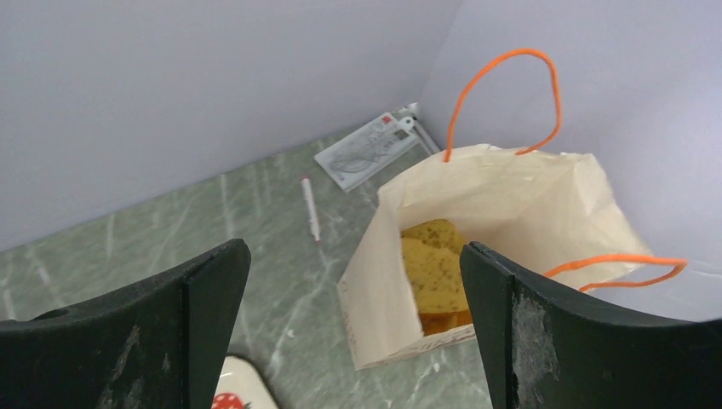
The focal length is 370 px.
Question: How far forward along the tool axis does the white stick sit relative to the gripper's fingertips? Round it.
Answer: 31cm

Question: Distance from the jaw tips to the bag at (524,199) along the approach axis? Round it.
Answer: 18cm

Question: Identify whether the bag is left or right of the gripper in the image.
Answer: right

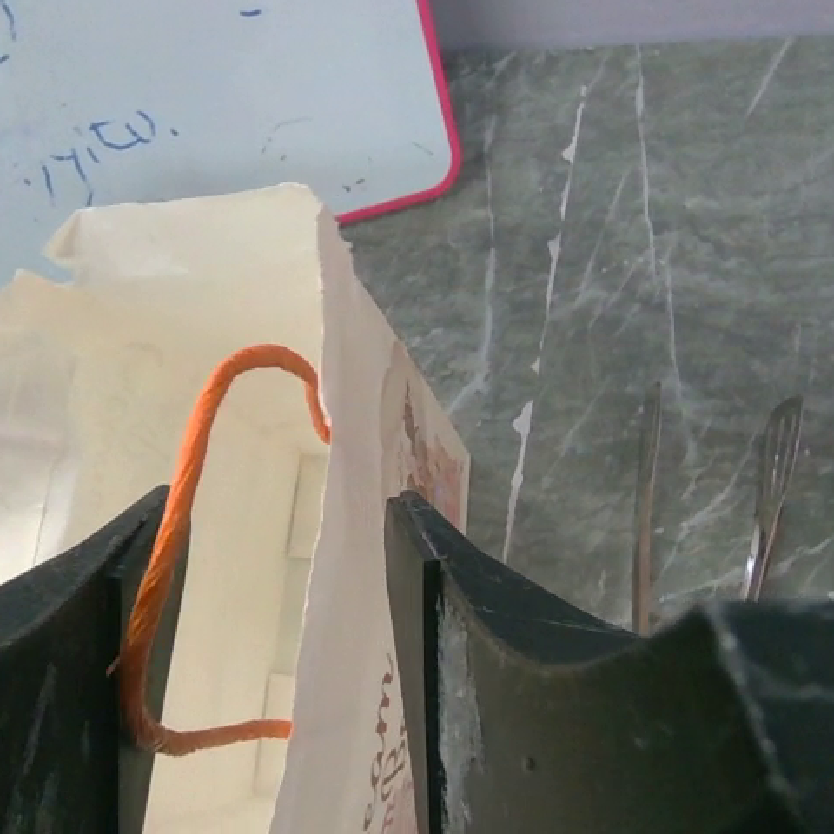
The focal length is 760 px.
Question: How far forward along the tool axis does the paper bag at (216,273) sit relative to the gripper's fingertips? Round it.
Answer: 12cm

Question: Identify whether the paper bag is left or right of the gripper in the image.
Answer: left

